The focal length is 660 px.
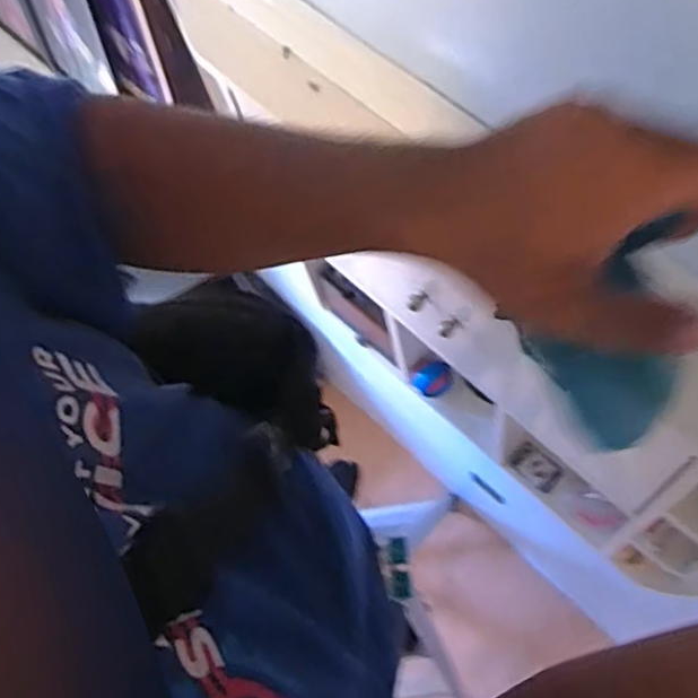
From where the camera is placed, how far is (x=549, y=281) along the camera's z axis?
271 mm

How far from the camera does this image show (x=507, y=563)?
2097mm

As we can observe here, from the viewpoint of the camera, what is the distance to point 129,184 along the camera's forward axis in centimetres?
38.0

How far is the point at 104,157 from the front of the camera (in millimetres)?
378

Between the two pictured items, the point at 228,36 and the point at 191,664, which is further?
the point at 228,36

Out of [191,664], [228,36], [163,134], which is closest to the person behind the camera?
[191,664]

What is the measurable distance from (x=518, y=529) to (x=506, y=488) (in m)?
0.139

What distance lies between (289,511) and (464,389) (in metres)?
0.862

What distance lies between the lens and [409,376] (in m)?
1.261

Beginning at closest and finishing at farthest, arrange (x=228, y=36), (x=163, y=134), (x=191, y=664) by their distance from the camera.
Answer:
(x=191, y=664) < (x=163, y=134) < (x=228, y=36)

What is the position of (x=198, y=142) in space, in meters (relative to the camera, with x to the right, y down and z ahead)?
(-0.072, -0.106, 0.370)

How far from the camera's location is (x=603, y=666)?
334 mm

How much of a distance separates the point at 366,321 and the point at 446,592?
1290 mm

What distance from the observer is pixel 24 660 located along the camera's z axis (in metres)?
0.517

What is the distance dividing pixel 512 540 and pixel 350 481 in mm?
741

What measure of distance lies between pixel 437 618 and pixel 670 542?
1.381 metres

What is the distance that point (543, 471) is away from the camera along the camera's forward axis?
1.190 meters

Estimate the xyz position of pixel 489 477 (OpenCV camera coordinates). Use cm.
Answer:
(44.5, 39.9, 197.7)

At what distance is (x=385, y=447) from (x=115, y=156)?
2073 mm

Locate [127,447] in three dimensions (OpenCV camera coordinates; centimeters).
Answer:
(-10.2, 4.9, 35.0)

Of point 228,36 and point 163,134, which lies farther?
point 228,36

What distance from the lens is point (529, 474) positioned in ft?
3.943
